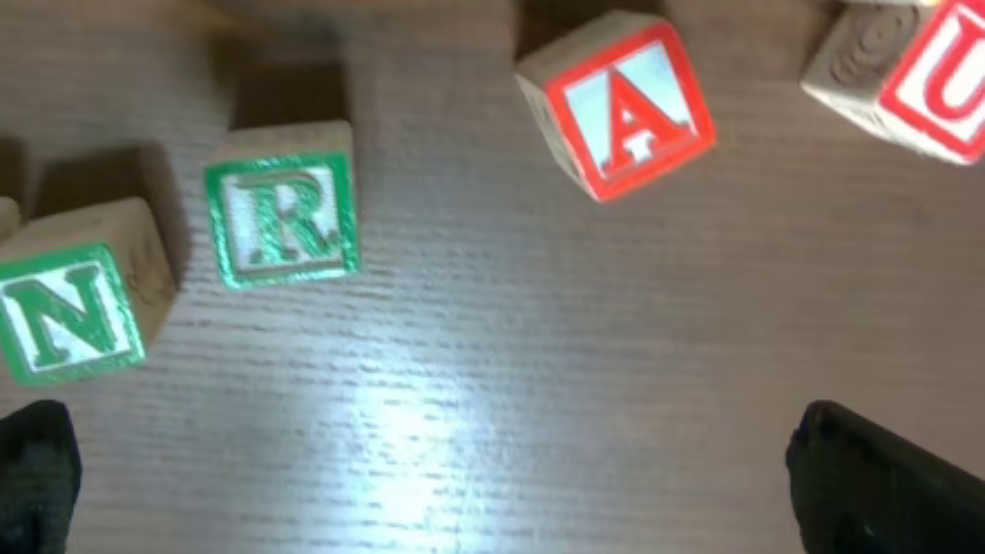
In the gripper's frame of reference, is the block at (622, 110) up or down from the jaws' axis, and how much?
21 millimetres up in the tool frame.
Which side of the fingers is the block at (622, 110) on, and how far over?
41 millimetres right, approximately.
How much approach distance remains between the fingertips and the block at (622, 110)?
71 millimetres forward.
